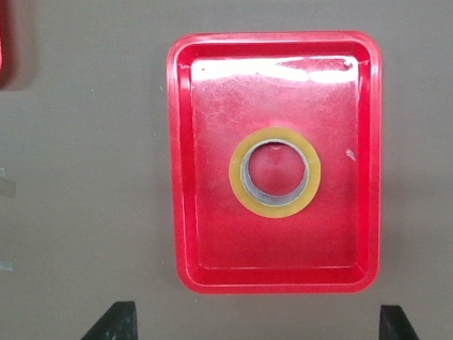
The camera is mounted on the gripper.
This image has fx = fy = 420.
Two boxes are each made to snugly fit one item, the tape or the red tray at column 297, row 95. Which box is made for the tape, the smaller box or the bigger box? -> the smaller box
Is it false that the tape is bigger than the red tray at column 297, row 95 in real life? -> yes
